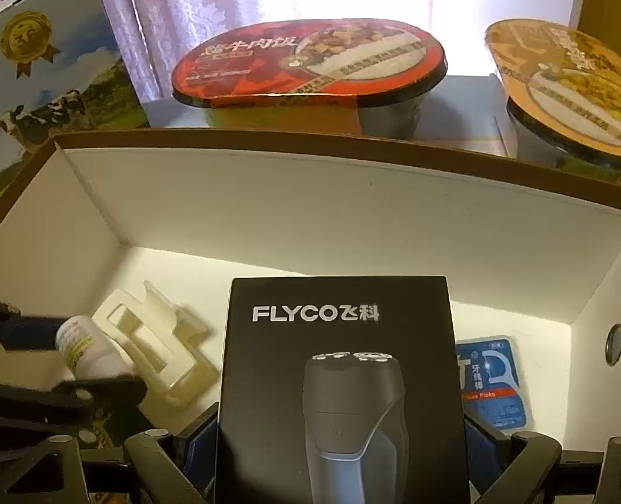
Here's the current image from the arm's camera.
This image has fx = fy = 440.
Range to point (510, 329)?
(A) 24 cm
(B) 12 cm
(A) 24 cm
Is the camera closer to point (54, 321) than to point (103, 59)?
(A) No
(B) Yes
(B) Yes
distance from camera to point (142, 161)?
(A) 24 cm
(B) 14 cm
(A) 24 cm
Is the camera more than 10 cm away from point (548, 266)?
(A) Yes
(B) No
(A) Yes
please estimate depth for point (164, 48)
(A) 239 cm
(B) 60 cm
(C) 119 cm
(D) 30 cm
(C) 119 cm
What's the depth of point (274, 497) in this frame?
(A) 10 cm
(B) 6 cm
(A) 10 cm
Kindly provide the distance between point (142, 161) and point (274, 497).
(A) 41 cm
(B) 20 cm
(B) 20 cm
